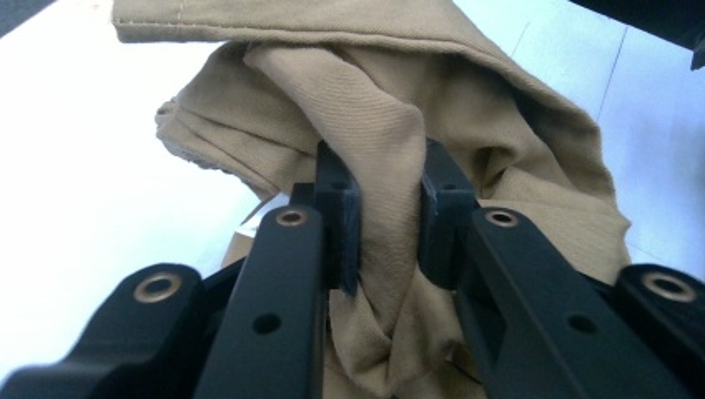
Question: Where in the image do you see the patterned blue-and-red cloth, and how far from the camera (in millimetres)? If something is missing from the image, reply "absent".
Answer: absent

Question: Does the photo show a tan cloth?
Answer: Yes

